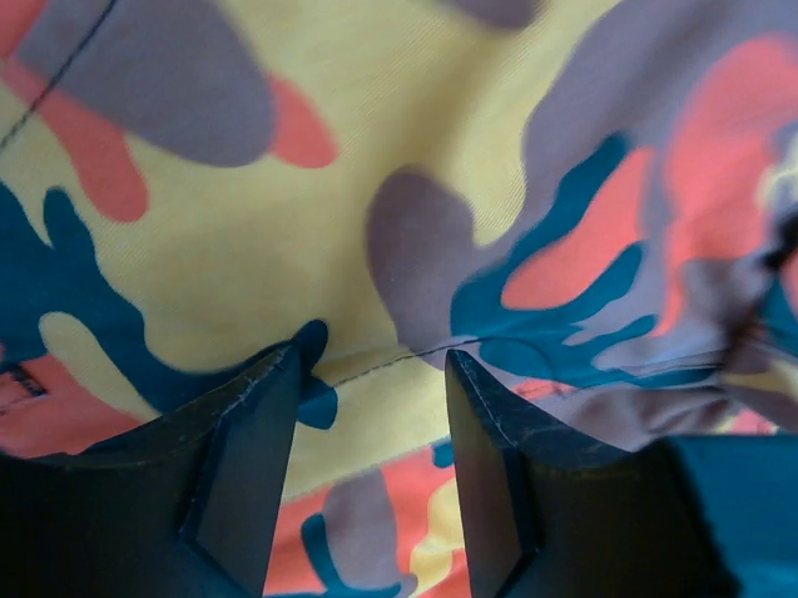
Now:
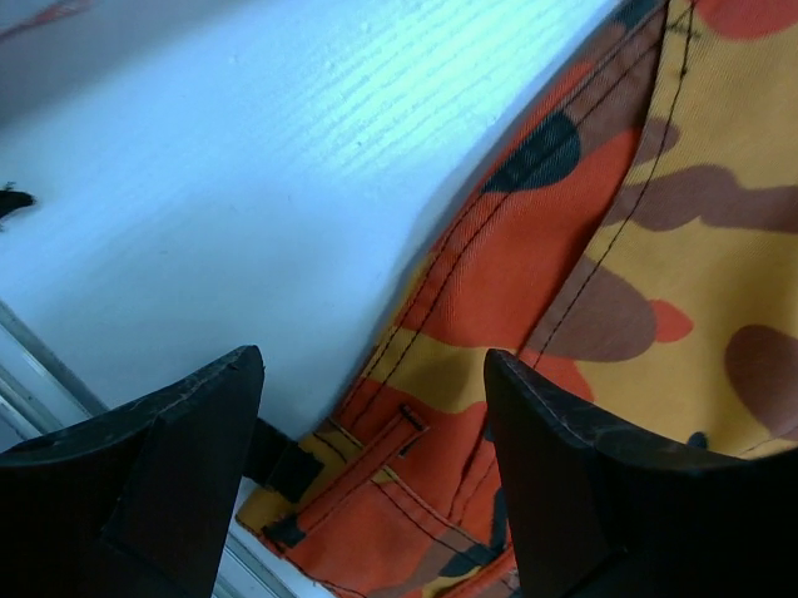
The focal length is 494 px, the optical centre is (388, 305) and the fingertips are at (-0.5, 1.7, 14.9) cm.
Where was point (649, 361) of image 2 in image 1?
[256, 185]
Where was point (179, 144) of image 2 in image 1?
out of view
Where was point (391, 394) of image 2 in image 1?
out of view
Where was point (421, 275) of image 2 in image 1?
out of view
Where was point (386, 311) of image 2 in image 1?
out of view
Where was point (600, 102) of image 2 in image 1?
out of view
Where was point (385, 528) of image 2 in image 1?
out of view
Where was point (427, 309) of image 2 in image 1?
out of view
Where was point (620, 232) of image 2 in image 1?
out of view
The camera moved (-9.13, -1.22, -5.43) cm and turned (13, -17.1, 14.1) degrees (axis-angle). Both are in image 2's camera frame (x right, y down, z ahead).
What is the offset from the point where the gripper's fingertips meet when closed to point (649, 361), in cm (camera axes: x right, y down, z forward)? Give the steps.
In image 1: (256, 185)
Lens distortion: small
With the camera's turn undone = (256, 185) rotated by (-13, 17.1, -14.1) degrees = (397, 317)
Parallax in x = 397 - 649 = -252 px
Pixels from centre = 397 - 388 = 9 px
Depth = (focal length * move right - pixels from centre * move ahead) / parallax = (494 * (-9.13) - 9 * (-5.43)) / (-252) = (-4510.22 - (-48.87)) / (-252) = -4461.35 / (-252) = 17.7 cm
Right of the camera = (x - centre x) * depth / focal length = (649 - 388) * 17.7 / 494 = 9.4 cm
Down from the camera = (y - centre y) * depth / focal length = (361 - 305) * 17.7 / 494 = 2.0 cm
From the fingertips = (right, down, depth) - fingertips = (9.4, 2.0, 17.7) - (-0.5, 1.7, 14.9) = (9.9, 0.3, 2.8) cm
Between the fingers? no
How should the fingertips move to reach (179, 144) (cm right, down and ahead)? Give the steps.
In image 1: out of view, so can't triangulate
Depth: about 14.4 cm
Right of the camera = (x - centre x) * depth / focal length = (179 - 388) * 14.4 / 494 = -6.1 cm
Down from the camera = (y - centre y) * depth / focal length = (144 - 305) * 14.4 / 494 = -4.7 cm
From the fingertips = (right, down, depth) - fingertips = (-6.1, -4.7, 14.4) - (-0.5, 1.7, 14.9) = (-5.6, -6.4, -0.5) cm
Between the fingers? no
